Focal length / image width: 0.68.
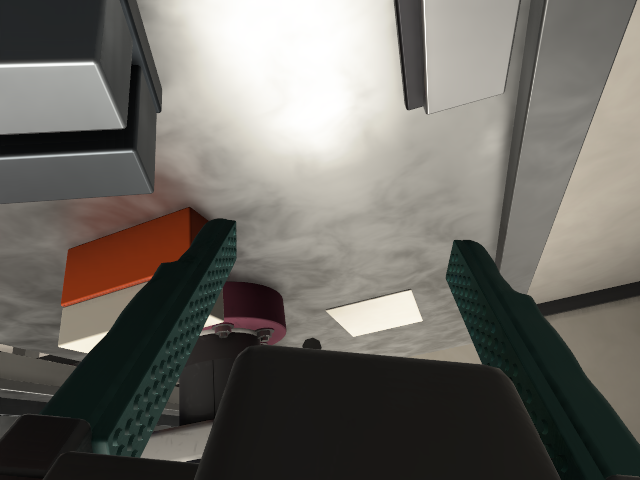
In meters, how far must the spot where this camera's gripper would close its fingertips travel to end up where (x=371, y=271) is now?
0.389

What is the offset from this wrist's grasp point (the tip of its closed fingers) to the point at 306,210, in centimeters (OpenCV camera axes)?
(-2.1, -3.0, 23.3)

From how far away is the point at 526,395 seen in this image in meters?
0.096

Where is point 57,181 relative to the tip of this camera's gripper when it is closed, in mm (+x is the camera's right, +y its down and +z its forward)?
(-130, -31, 35)

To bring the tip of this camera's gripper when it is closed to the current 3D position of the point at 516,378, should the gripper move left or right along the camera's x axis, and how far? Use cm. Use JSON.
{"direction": "right", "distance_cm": 3.7}

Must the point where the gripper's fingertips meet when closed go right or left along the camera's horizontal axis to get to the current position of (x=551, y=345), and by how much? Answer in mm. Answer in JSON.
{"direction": "right", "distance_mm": 47}

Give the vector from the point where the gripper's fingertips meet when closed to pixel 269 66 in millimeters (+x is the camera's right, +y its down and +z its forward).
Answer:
(-38, -104, 87)

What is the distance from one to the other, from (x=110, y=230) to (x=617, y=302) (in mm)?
4567

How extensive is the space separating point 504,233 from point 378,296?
0.220 meters

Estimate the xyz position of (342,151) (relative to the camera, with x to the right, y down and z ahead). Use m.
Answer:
(0.017, -0.067, 0.334)

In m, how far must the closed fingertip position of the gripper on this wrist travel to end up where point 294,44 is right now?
0.138

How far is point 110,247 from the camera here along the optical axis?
380mm

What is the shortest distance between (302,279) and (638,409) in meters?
4.200

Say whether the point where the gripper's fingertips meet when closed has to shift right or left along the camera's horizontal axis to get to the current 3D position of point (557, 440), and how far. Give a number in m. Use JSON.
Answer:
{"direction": "right", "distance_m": 0.037}

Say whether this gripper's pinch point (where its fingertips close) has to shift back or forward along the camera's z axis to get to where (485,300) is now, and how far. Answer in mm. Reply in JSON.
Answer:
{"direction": "back", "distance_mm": 41}

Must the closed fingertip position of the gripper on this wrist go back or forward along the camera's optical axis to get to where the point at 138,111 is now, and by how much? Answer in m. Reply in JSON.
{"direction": "forward", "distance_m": 0.036}

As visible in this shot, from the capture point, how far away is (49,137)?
0.629 feet

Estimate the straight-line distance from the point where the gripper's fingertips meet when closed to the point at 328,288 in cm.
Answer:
41.8

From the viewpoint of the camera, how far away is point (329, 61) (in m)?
0.258

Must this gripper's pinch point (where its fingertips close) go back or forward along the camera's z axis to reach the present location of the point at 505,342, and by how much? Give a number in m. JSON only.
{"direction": "back", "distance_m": 0.057}
